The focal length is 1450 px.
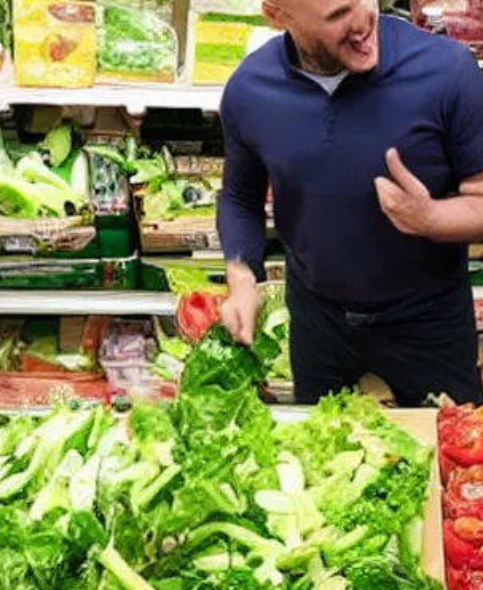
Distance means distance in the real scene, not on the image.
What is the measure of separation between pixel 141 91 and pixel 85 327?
2.92ft

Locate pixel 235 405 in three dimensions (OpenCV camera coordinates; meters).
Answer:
(-0.01, 0.21, 2.73)

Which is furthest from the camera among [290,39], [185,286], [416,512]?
[185,286]

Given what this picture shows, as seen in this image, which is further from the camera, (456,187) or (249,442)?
(456,187)

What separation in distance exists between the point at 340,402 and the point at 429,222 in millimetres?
454

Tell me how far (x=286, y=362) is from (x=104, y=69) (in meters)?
1.01

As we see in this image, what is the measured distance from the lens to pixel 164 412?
2.76 meters

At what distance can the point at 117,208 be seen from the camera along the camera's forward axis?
4168mm

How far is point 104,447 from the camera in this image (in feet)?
8.81

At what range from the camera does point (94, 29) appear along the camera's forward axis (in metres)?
4.07

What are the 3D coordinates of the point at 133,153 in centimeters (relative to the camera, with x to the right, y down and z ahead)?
(-32, -41, 426)

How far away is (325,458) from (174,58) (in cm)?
176

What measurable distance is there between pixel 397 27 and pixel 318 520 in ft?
3.92

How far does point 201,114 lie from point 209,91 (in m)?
0.35

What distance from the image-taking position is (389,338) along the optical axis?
3532 mm

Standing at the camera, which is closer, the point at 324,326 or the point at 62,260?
the point at 324,326

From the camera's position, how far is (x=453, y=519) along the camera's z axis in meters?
2.52

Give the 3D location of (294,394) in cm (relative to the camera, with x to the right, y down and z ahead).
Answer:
(14, 27, 389)

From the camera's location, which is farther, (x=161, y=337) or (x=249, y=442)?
(x=161, y=337)

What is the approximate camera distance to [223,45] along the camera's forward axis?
407 cm

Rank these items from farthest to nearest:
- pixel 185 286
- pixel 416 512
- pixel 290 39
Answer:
pixel 185 286 → pixel 290 39 → pixel 416 512

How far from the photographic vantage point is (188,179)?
13.9 ft

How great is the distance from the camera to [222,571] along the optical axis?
2357mm
